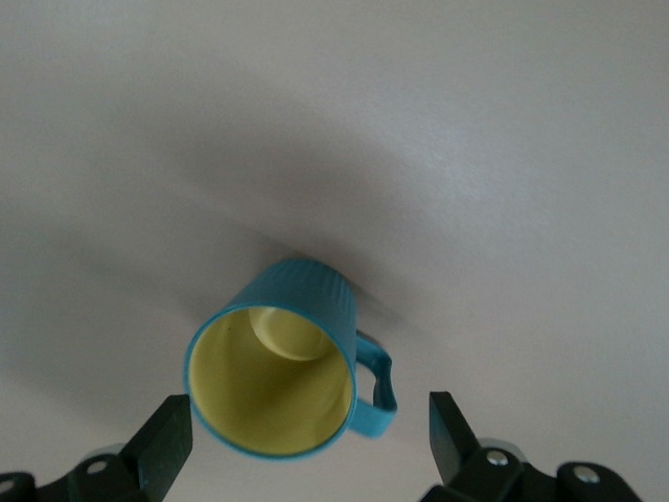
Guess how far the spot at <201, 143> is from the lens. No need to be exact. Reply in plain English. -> The camera is separated from the spot at <201, 143> by 26 centimeters.
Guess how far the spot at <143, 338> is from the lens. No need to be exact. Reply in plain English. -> The camera is separated from the spot at <143, 338> by 29 centimeters.
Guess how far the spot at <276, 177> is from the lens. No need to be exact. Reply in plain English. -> The camera is separated from the spot at <276, 177> by 26 centimeters.
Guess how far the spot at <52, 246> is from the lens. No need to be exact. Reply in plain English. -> The camera is separated from the spot at <52, 246> by 28 centimeters.
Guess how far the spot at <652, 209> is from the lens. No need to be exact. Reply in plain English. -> The camera is separated from the spot at <652, 209> by 25 centimeters.
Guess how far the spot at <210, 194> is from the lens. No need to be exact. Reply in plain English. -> The camera is separated from the spot at <210, 194> by 26 centimeters.
